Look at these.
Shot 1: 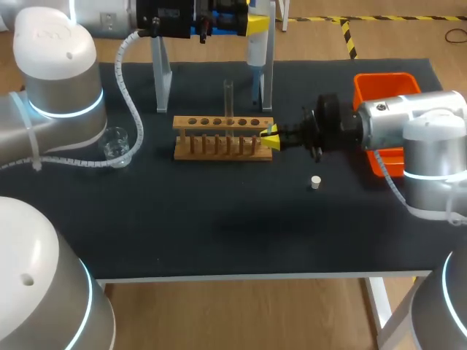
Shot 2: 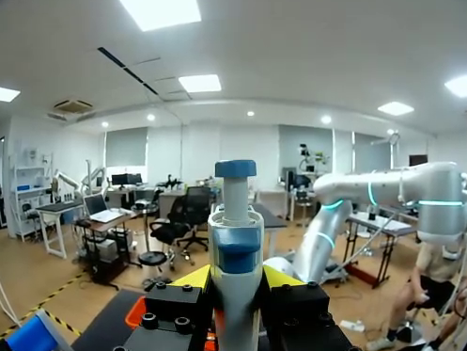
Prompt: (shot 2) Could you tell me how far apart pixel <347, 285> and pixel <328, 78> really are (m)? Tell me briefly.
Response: ~2.77 m

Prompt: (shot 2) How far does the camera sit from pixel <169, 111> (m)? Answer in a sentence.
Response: The depth is 4.01 m.

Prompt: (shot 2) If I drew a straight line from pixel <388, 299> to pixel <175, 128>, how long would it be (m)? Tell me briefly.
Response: Roughly 5.73 m in a straight line.

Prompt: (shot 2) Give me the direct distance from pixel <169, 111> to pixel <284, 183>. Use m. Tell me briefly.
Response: Estimated: 3.37 m.

